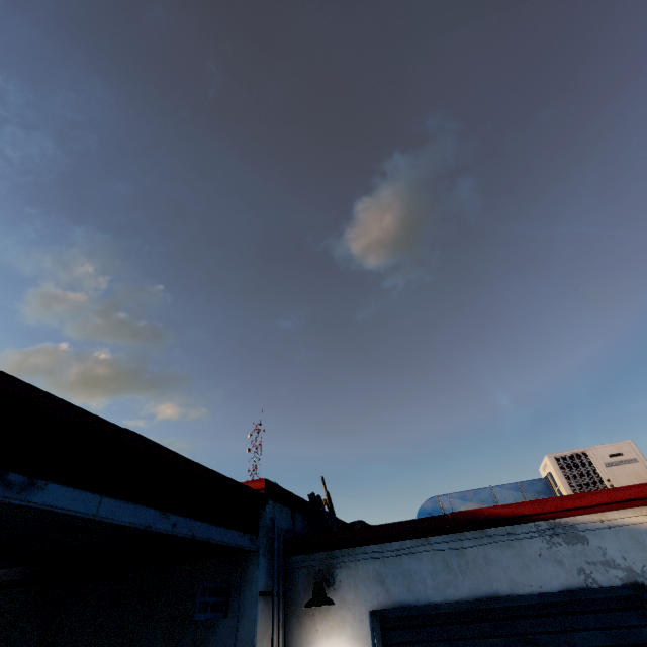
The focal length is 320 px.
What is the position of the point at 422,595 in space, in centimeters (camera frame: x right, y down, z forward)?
(144, 399, 474)

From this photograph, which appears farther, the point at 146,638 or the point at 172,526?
the point at 146,638

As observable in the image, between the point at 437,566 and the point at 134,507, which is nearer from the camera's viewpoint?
the point at 134,507

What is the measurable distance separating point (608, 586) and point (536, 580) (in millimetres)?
808

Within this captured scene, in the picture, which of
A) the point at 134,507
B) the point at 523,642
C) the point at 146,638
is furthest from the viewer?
the point at 146,638

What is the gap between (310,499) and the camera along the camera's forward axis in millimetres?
7227

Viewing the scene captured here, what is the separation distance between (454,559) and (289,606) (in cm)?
274

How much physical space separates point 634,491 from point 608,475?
1121mm

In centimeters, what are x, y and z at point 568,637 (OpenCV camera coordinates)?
(314, 402, 414)

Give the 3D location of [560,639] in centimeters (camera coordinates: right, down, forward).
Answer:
(304, 406, 415)

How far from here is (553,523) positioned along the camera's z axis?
4.72m

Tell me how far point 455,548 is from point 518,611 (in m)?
0.97

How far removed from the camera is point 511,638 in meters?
4.30

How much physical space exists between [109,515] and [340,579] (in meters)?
3.92

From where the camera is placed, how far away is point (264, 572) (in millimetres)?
4992

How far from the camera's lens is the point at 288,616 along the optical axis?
203 inches

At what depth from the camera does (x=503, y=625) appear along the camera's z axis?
4.40 m

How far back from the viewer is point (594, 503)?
4.63m

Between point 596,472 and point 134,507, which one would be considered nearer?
point 134,507

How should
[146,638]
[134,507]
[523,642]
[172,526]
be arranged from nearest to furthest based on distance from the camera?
1. [134,507]
2. [172,526]
3. [523,642]
4. [146,638]

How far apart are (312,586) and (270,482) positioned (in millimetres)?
1718

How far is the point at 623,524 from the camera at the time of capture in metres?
4.45

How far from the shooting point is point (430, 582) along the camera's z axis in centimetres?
480
